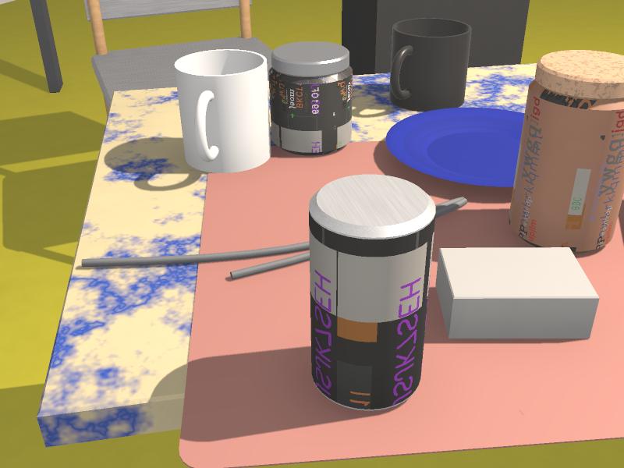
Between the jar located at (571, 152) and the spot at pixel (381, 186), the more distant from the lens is the jar located at (571, 152).
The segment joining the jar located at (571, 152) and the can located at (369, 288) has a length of 228 millimeters.
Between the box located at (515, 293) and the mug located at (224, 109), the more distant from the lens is the mug.
